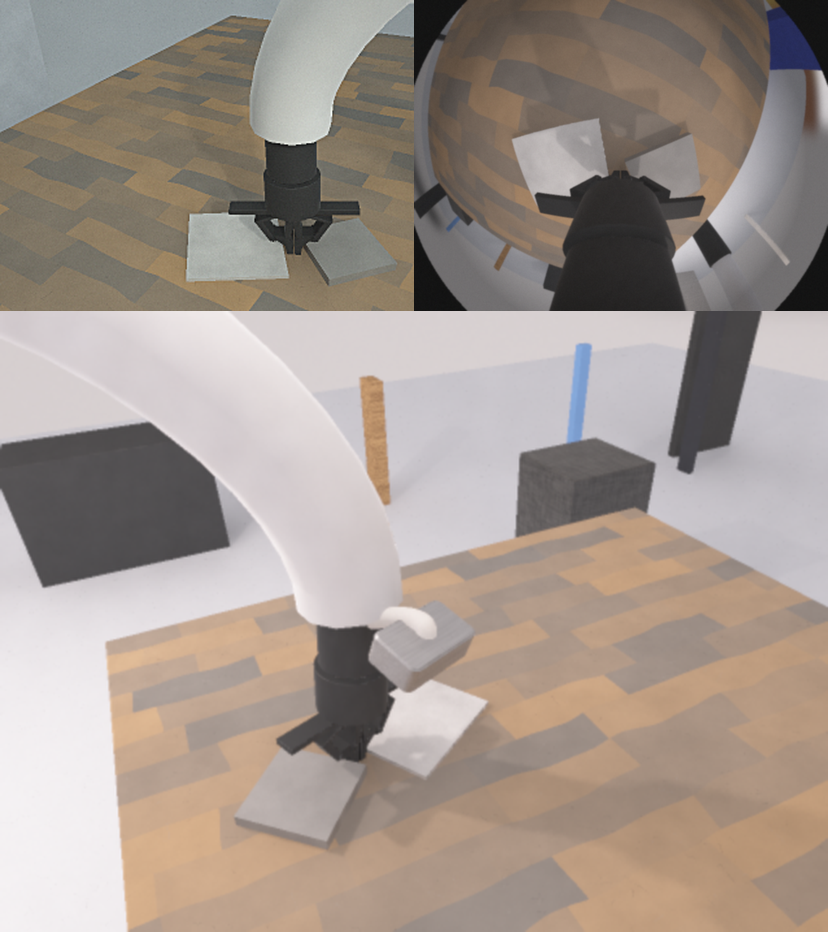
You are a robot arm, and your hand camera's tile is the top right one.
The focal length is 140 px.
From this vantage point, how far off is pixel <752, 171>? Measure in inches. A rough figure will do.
47
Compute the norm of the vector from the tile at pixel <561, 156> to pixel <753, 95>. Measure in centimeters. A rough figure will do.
29
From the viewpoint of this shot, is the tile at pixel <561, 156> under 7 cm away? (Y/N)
N
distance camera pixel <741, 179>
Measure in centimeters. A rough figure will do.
122
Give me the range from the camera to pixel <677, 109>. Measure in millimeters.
128
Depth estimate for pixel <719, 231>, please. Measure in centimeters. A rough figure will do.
153
